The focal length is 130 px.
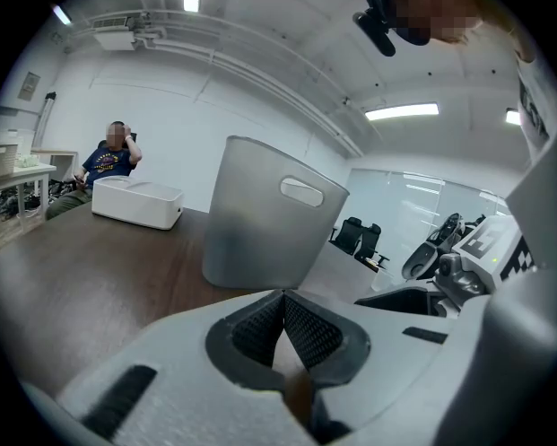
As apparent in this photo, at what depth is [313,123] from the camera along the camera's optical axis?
2.672 m

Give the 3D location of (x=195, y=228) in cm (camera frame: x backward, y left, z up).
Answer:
(-39.0, 26.1, -1.7)

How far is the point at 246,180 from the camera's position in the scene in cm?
17.7

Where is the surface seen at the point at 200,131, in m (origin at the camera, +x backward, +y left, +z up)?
(-1.872, 1.337, 1.570)

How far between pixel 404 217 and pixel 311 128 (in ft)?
8.873

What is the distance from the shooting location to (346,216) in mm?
3084

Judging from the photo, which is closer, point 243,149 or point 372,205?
point 243,149

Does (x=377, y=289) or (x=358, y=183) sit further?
(x=358, y=183)

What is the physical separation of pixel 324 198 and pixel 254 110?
2.858 meters

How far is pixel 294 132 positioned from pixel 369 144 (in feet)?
6.481

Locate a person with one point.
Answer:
(108,157)

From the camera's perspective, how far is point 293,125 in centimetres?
250.7

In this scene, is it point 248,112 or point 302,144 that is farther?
point 302,144

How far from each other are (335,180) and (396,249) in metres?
2.245

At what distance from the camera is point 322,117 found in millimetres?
2122

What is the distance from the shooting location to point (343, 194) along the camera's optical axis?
23.3 centimetres

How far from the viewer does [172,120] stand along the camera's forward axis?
5.231 feet

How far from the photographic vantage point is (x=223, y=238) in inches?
7.76
